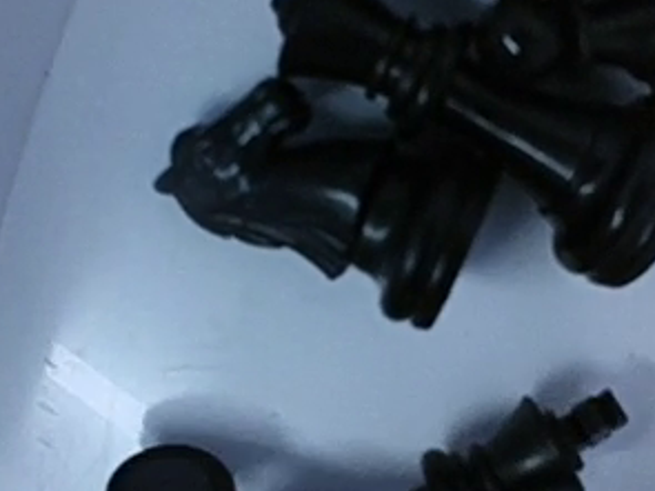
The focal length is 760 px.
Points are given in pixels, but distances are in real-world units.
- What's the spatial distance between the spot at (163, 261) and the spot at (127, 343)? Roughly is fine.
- 1 centimetre
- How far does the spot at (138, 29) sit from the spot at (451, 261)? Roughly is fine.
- 4 centimetres
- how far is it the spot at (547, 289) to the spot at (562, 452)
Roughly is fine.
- 2 centimetres
